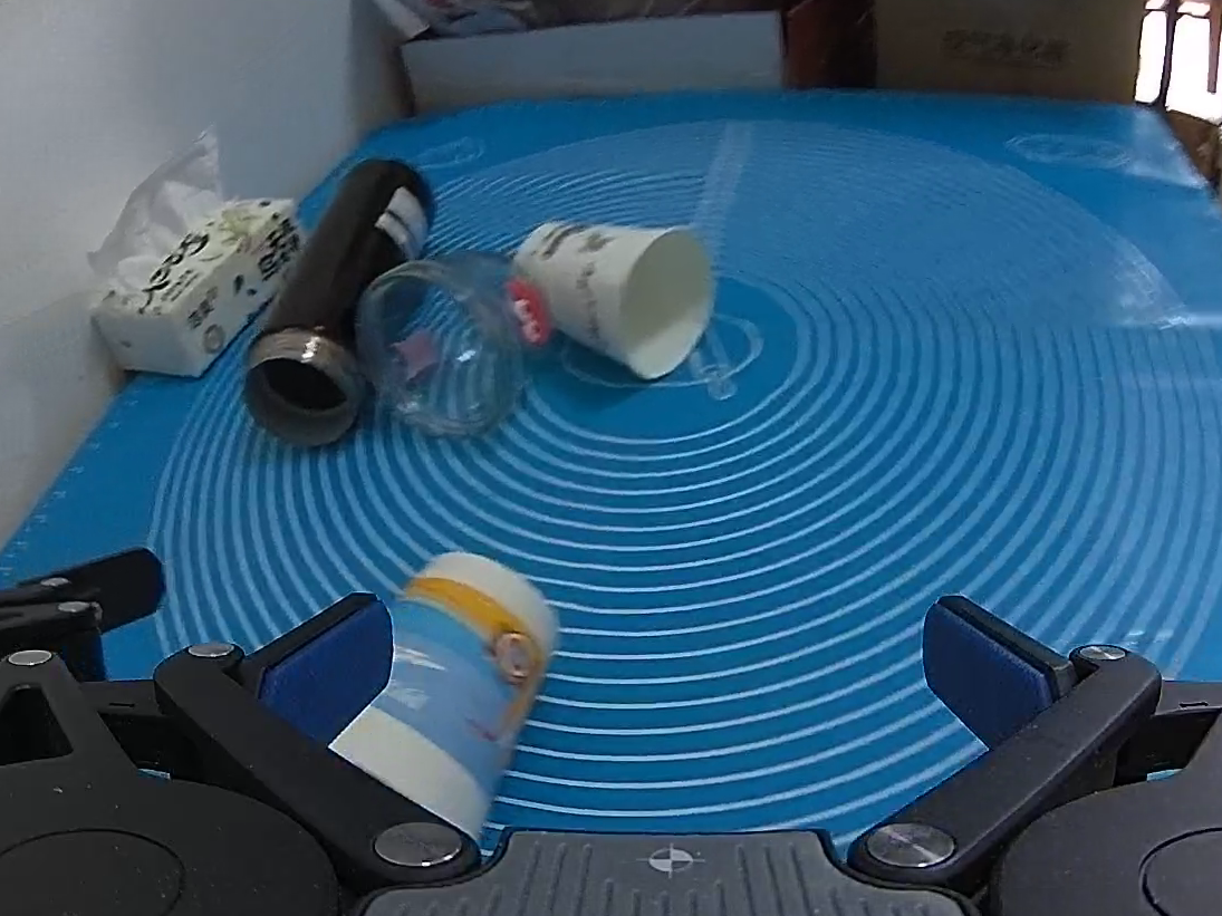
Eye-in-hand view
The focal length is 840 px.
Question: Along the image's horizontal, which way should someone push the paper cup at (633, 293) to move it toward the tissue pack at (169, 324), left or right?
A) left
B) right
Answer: A

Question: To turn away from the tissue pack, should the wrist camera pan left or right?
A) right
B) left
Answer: A

